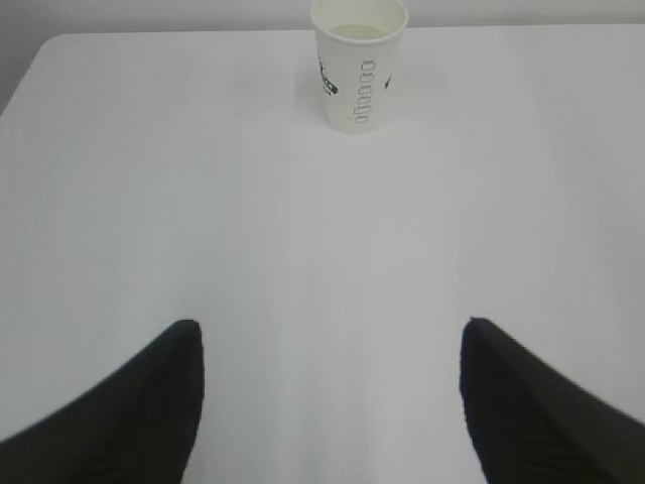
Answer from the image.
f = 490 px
Along the camera's viewing axis, pixel (x=316, y=174) is 47.3 centimeters out.
Along the camera's viewing axis, pixel (x=642, y=272) is 40.0 centimeters out.
Along the camera's viewing axis, pixel (x=543, y=243) is 41.9 centimeters out.
Along the camera's viewing axis, pixel (x=156, y=426) is 9.3 centimeters out.
